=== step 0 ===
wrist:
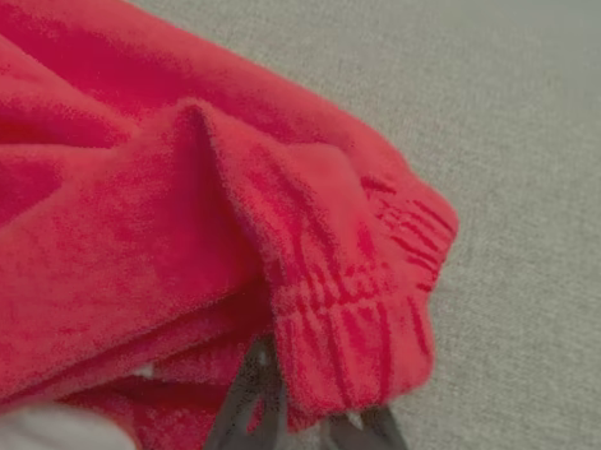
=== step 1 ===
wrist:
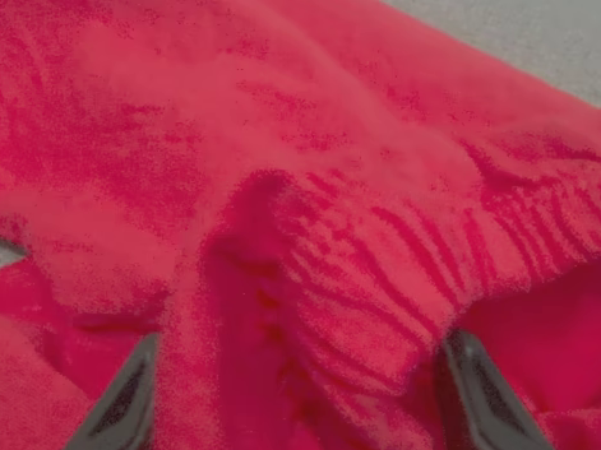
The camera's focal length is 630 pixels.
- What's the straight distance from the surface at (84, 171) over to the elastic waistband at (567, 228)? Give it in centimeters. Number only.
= 10.6
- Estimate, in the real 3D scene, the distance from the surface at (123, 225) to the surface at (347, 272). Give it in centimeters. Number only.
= 6.6
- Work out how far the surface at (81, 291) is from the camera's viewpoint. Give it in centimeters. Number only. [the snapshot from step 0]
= 9.4
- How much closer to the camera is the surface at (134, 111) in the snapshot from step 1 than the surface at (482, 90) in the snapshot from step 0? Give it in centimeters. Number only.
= 10.6
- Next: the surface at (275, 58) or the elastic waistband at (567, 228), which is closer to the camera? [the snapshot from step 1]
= elastic waistband at (567, 228)
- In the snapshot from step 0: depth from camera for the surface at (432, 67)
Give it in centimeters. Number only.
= 25.5
